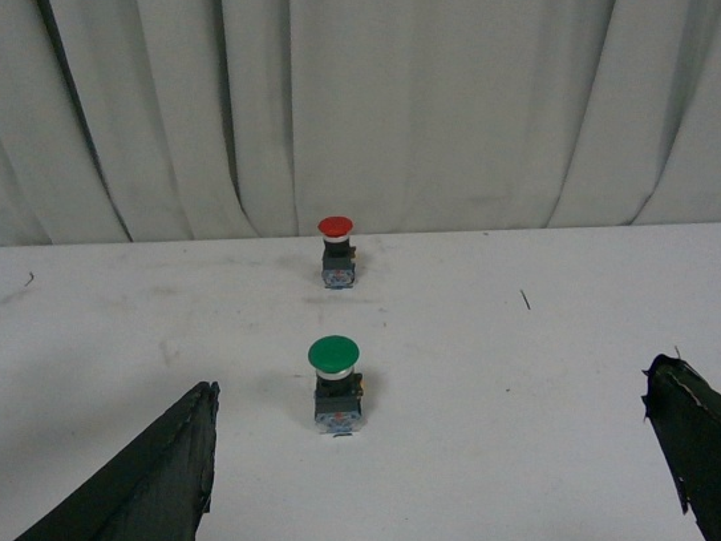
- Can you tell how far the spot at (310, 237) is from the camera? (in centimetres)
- Looks like 71.1cm.
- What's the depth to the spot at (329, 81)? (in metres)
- 0.574m.
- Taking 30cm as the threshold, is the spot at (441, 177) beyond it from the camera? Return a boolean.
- true
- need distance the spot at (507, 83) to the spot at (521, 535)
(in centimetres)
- Somewhere around 44.9cm.
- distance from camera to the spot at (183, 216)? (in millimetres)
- About 689mm from the camera.
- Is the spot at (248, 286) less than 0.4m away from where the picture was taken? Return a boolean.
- false
